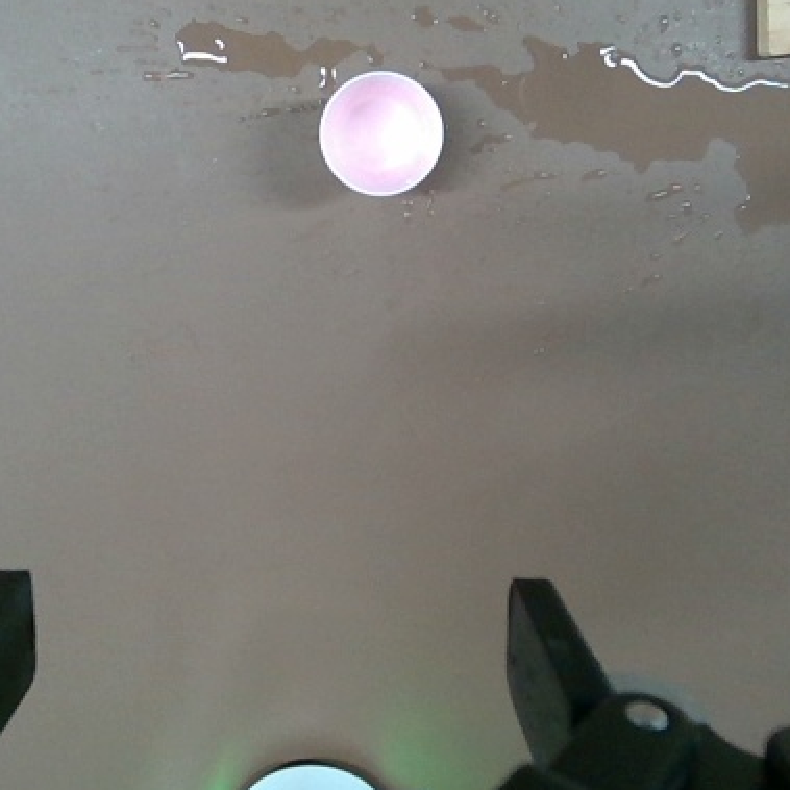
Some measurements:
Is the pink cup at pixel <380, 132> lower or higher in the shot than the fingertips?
higher
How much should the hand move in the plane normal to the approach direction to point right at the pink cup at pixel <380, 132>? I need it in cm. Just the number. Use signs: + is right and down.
(+4.7, -15.1)
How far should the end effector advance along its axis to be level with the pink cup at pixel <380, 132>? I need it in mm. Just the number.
380
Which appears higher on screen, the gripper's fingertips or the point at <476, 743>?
the gripper's fingertips
